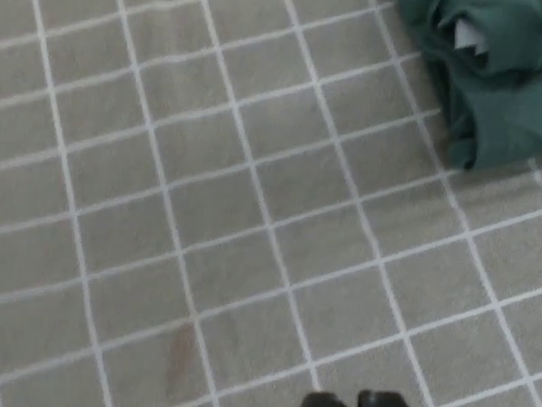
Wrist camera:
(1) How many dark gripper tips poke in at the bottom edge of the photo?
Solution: Two dark tips are visible at the bottom edge.
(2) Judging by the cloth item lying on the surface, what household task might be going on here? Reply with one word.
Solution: Folding
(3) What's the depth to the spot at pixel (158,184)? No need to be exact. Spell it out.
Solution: forty-five centimetres
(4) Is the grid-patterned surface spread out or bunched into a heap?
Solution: It is spread out mostly flat.
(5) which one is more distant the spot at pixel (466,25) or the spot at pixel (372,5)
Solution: the spot at pixel (372,5)
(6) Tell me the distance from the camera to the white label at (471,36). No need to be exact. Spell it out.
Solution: forty-two centimetres
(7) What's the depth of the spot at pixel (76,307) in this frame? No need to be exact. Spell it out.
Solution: forty-two centimetres
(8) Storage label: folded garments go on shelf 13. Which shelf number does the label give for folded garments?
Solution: The label says they go on shelf 13.
